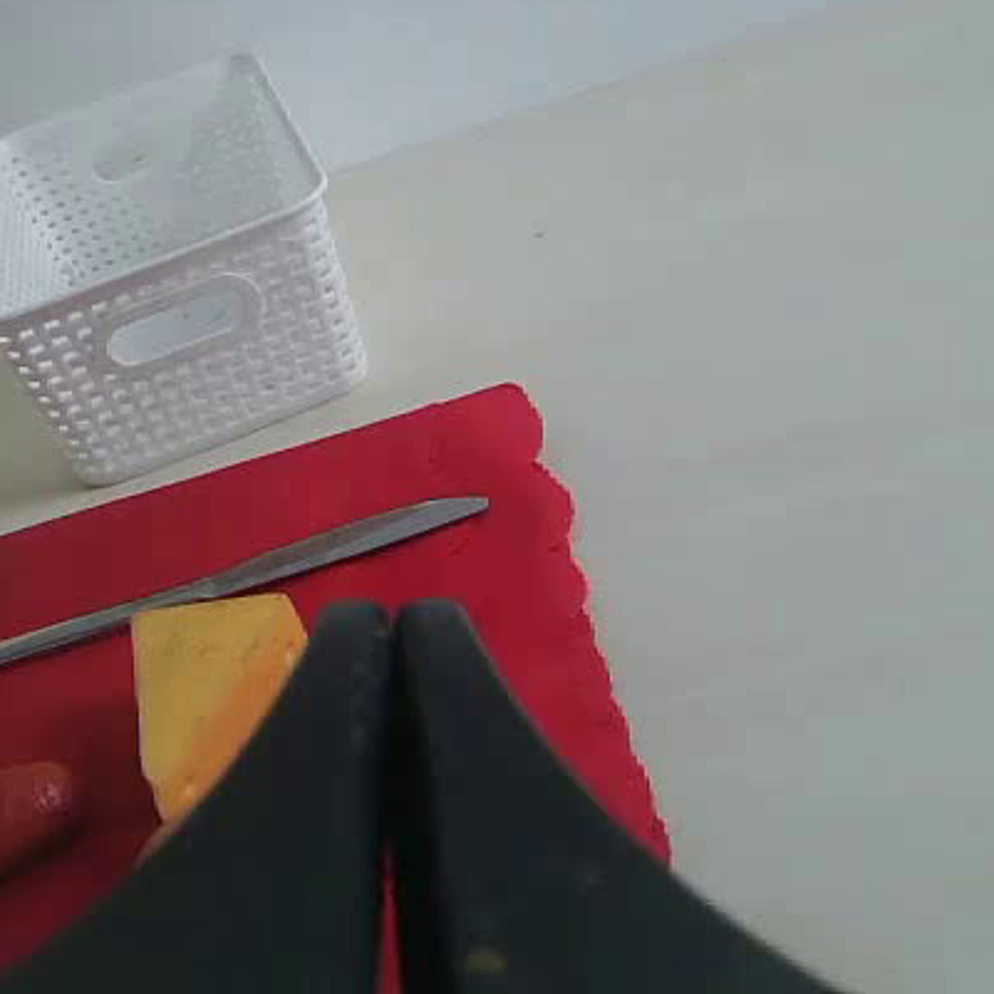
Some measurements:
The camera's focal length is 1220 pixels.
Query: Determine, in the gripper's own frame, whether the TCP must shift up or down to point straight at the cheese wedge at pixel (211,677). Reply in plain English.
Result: It's down.
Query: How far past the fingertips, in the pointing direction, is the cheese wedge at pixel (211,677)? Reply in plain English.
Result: Around 18.6 cm forward.
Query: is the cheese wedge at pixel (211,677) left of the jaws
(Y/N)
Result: Y
